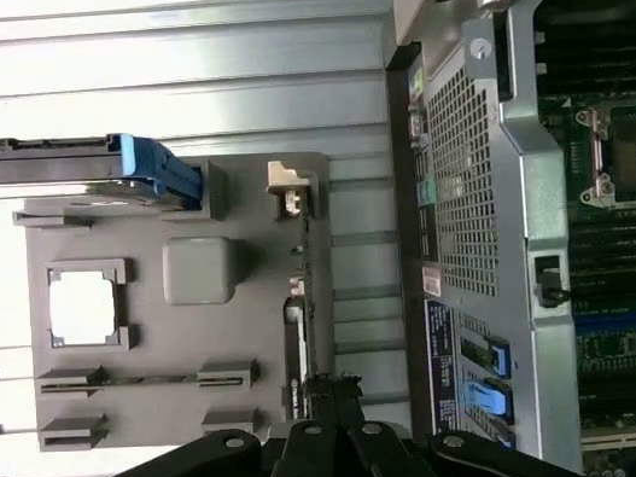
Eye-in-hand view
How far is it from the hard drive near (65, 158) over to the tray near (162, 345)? 0.184 m.
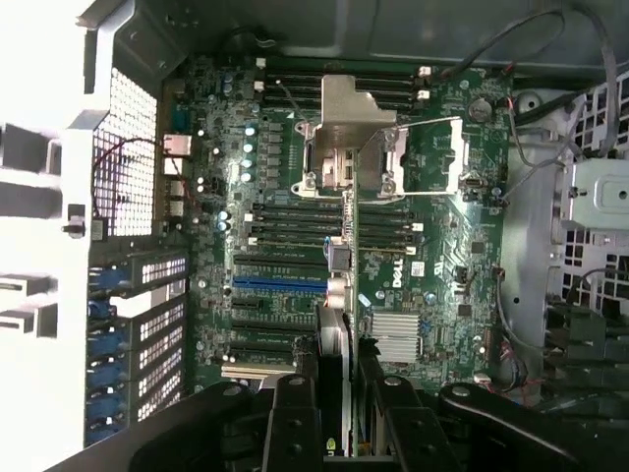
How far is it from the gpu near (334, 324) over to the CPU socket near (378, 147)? 0.238 m.
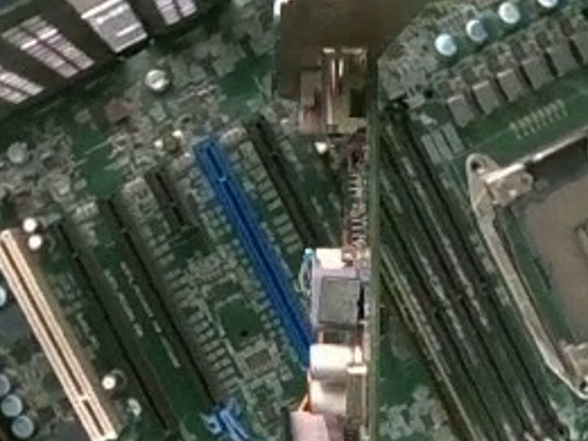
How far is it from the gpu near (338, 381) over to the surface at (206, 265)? 0.186 m.
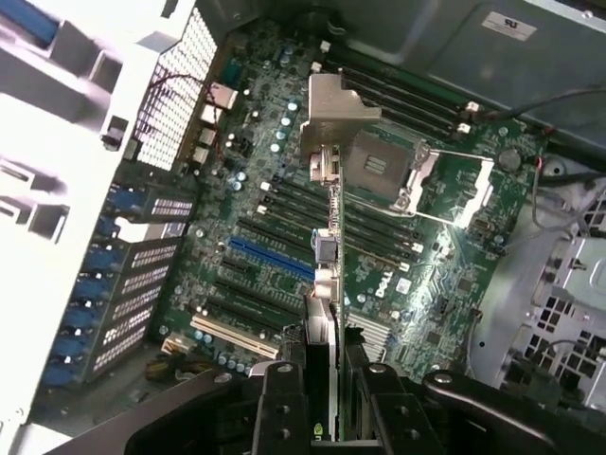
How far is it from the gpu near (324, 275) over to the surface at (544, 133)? 0.304 m.
